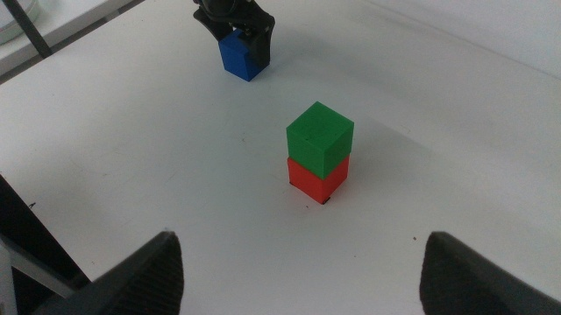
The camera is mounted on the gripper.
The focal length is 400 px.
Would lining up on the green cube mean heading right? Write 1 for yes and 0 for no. 1
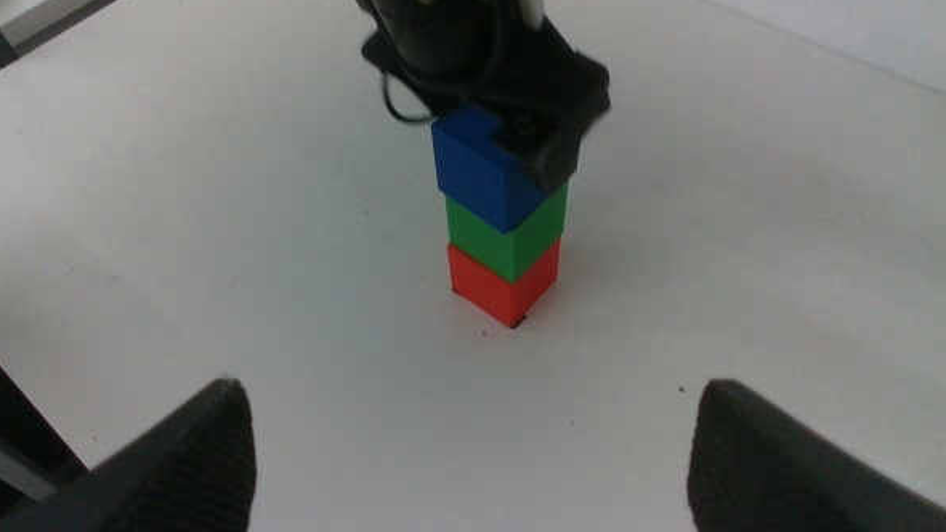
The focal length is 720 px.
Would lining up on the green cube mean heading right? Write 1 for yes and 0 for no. 1
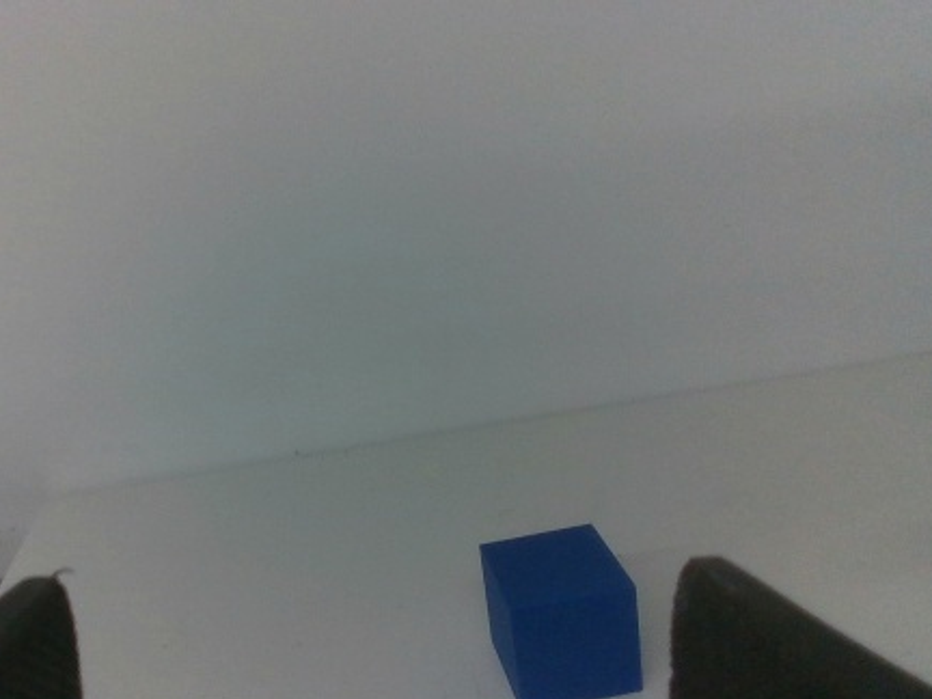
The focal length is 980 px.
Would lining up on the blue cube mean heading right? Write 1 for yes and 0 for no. 1
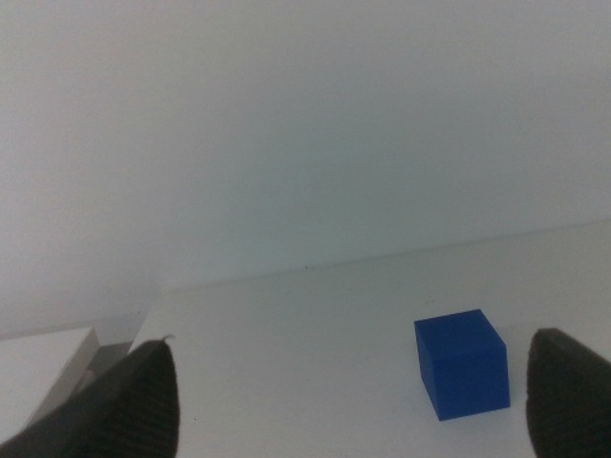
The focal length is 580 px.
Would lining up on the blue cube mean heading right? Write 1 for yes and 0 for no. 1
